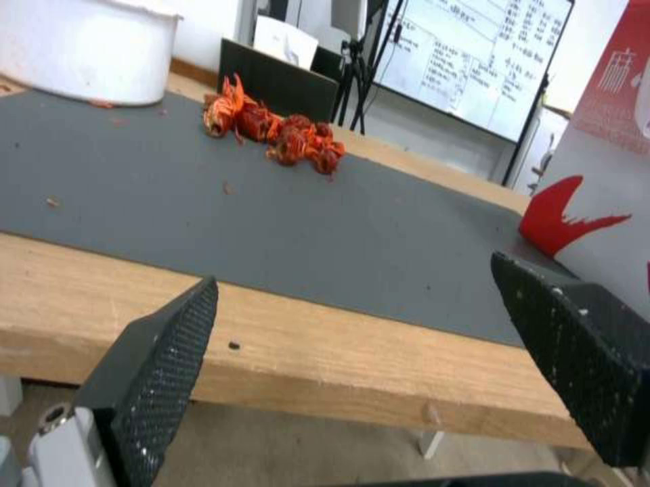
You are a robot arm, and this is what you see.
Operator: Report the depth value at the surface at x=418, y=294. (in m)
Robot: 0.277m, roughly.
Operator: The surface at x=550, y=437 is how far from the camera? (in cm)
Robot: 21.6cm from the camera.
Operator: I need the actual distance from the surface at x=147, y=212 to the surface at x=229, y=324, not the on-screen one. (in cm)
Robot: About 11.0cm.
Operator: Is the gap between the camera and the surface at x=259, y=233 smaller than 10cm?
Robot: no
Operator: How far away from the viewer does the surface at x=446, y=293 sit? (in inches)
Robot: About 11.7in.
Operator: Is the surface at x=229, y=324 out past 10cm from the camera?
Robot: yes
